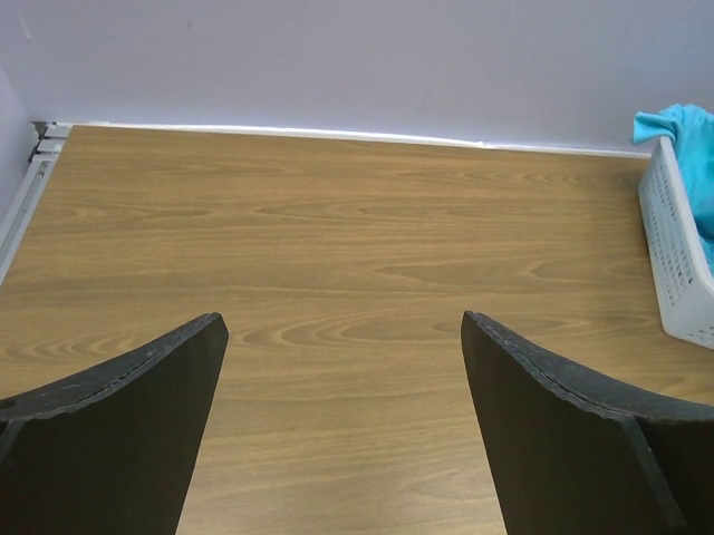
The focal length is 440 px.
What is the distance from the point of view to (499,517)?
34.3 centimetres

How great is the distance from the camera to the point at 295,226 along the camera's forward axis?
49.8cm

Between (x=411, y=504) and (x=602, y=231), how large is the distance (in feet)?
1.458

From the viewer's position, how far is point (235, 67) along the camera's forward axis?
0.541m

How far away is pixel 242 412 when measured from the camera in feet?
1.185

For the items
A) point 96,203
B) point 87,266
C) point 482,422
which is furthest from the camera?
point 96,203

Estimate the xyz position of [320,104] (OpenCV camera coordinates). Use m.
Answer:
(-0.054, -0.232, 0.594)

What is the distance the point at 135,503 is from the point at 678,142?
699mm

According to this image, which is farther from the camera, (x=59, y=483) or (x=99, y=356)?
(x=99, y=356)

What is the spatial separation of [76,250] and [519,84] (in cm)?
58.9

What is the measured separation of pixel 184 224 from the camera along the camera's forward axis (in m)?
0.475

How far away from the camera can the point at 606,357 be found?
455mm

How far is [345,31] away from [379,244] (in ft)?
0.867

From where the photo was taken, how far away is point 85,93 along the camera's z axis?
21.35 inches

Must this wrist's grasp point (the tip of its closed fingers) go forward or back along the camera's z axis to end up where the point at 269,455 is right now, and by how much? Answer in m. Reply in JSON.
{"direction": "forward", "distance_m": 0.195}

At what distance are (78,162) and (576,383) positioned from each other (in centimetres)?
58.7

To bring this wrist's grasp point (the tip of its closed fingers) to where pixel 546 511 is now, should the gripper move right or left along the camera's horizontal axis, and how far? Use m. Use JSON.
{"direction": "right", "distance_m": 0.042}

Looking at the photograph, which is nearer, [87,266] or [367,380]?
[367,380]

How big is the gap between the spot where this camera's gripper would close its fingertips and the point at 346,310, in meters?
0.291

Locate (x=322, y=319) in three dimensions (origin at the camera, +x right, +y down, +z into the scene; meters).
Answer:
(-0.037, 0.044, 0.429)

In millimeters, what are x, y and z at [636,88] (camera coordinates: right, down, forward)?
(407, -274, 637)

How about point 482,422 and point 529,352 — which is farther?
point 482,422

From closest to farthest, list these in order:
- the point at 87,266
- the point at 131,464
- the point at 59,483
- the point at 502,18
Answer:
the point at 59,483 < the point at 131,464 < the point at 87,266 < the point at 502,18

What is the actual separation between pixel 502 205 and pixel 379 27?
27.1 cm

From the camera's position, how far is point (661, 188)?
1.765 feet

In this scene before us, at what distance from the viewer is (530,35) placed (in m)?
0.556

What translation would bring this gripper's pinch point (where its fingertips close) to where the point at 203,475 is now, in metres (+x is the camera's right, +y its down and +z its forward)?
(-0.113, 0.137, 0.179)
